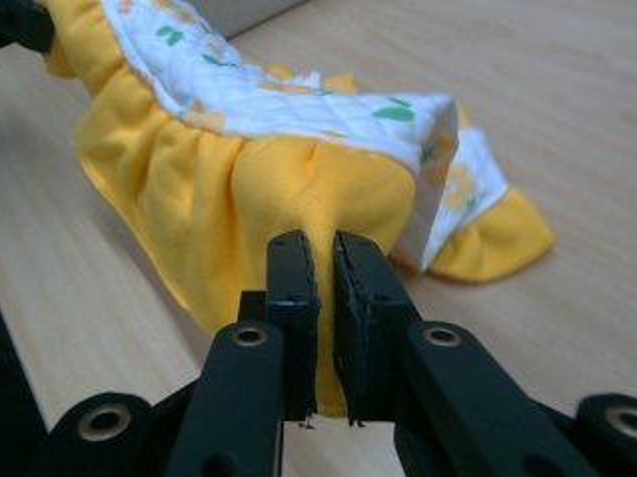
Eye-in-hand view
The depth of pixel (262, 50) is 386 millimeters.
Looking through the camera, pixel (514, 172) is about 260 millimeters away.
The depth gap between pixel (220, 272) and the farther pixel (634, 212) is 95 millimeters.
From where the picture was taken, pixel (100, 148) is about 198 millimeters away.
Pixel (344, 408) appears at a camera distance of 97 millimeters.
